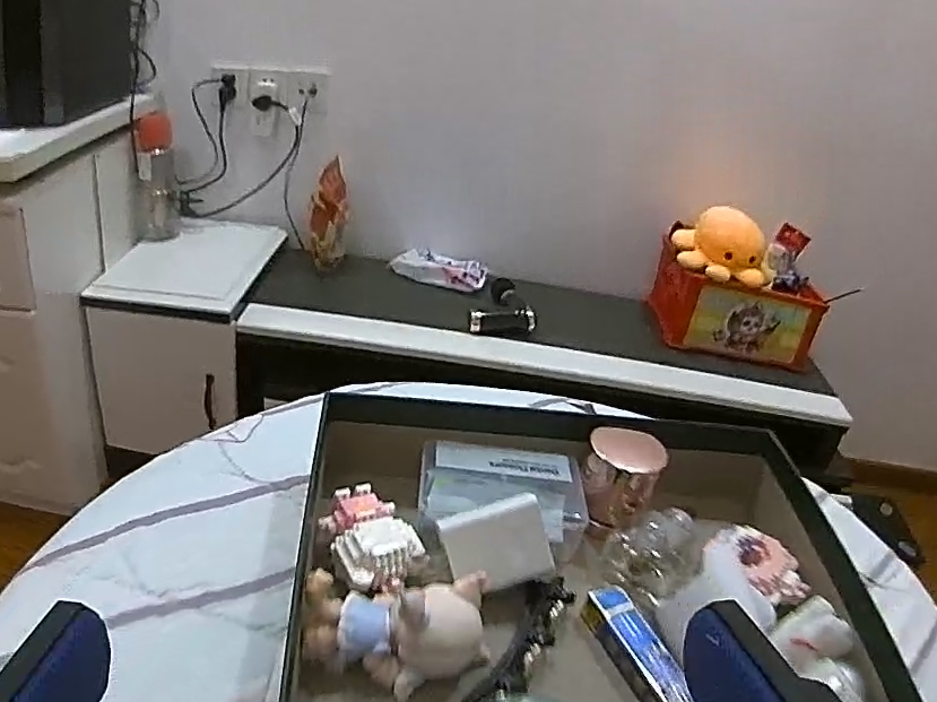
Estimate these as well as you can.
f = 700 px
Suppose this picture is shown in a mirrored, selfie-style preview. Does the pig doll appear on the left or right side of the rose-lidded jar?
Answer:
right
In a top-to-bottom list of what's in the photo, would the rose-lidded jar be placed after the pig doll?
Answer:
no
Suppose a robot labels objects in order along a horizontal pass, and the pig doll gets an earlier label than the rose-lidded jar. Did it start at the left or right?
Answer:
left
